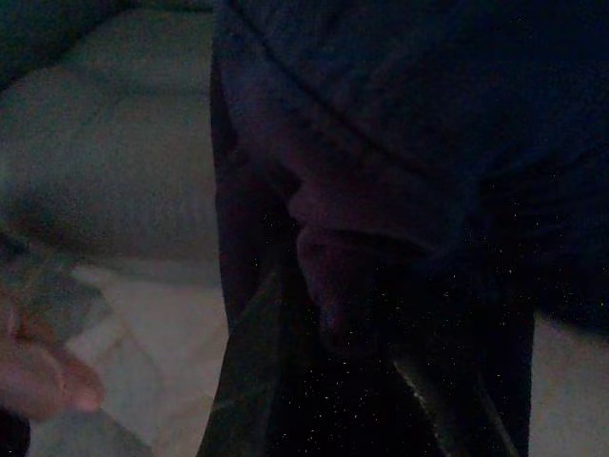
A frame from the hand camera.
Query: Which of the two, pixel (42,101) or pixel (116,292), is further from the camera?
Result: Pixel (116,292).
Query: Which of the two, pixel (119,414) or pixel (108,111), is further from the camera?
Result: Pixel (119,414).
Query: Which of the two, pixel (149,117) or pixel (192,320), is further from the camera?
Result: Pixel (192,320).
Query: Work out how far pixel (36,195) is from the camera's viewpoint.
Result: About 18.3 inches.
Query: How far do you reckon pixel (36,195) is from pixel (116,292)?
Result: About 16.9 inches.
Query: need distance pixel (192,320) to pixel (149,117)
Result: About 17.9 inches.
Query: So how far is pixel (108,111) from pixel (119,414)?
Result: About 21.9 inches.
